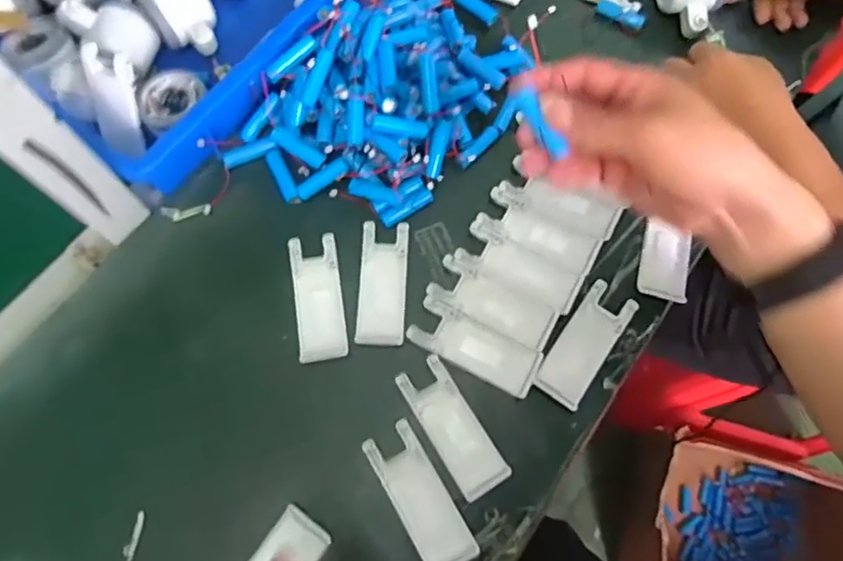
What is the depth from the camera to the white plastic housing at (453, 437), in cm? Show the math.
Edge pixels: (405, 374), (484, 495)
Physical span across the line of sight ≈ 11.0 cm
Apparent span = √((484 - 405)² + (495 - 374)²) = 145 px
Focal length ≈ 580 px
Depth = focal length · physical span / apparent span = 580 · 11.0 / 145 = 44.0 cm
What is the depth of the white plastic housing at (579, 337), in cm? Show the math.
Edge pixels: (607, 284), (542, 391)
Physical span across the line of sight ≈ 10.0 cm
Apparent span = √((607 - 542)² + (391 - 284)²) = 125 px
Depth = focal length · physical span / apparent span = 580 · 10.0 / 125 = 46.4 cm
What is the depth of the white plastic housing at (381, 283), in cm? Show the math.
Edge pixels: (374, 222), (366, 345)
Physical span across the line of sight ≈ 10.3 cm
Apparent span = √((374 - 366)² + (345 - 222)²) = 123 px
Depth = focal length · physical span / apparent span = 580 · 10.3 / 123 = 48.6 cm
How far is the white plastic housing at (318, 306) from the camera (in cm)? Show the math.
Edge pixels: (323, 234), (336, 358)
Physical span across the line of sight ≈ 10.4 cm
Apparent span = √((336 - 323)² + (358 - 234)²) = 125 px
Depth = focal length · physical span / apparent span = 580 · 10.4 / 125 = 48.3 cm
